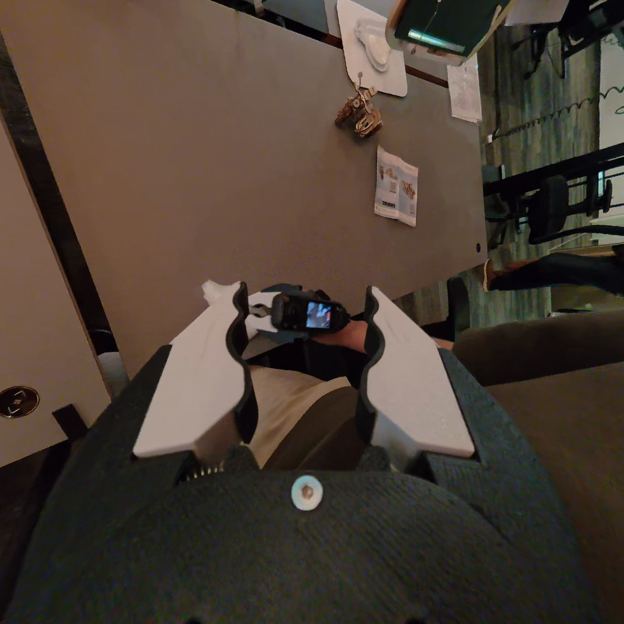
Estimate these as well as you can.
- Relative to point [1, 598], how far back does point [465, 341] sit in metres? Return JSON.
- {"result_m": 0.189}
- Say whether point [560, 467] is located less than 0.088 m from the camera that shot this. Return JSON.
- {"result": false}
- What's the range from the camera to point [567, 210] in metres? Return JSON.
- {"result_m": 2.115}
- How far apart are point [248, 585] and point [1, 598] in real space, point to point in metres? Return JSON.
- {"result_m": 0.297}
